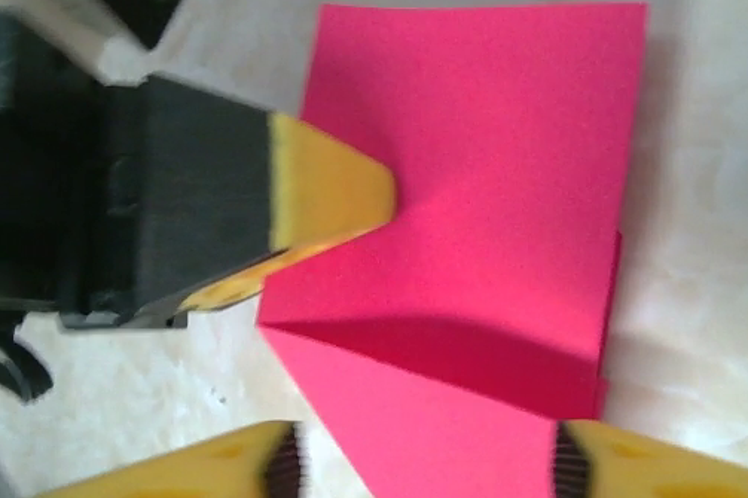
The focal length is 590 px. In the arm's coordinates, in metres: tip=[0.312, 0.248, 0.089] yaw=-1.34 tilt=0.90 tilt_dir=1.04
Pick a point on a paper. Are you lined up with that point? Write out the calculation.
Paper: at (436, 336)
Spot straight below the gripper: (632, 389)
Error right in the image ≈ -0.041 m
Error up in the image ≈ 0.014 m
Image right, in the arm's axes = (cos(yaw), sin(yaw)) = (cos(-1.34), sin(-1.34)) = (0.229, -0.973)
Image up, in the arm's axes = (-sin(yaw), cos(yaw)) = (0.973, 0.229)
Move = error right * image right + error up * image up = -0.041 * (0.229, -0.973) + 0.014 * (0.973, 0.229) = (0.004, 0.043) m
Target = tip + move = (0.312, 0.248) + (0.004, 0.043) = (0.316, 0.291) m
Distance to move = sqrt(0.004^2 + 0.043^2) = 0.043 m
Lined up (within 0.02 m)? 0.043 >= 0.02, so no
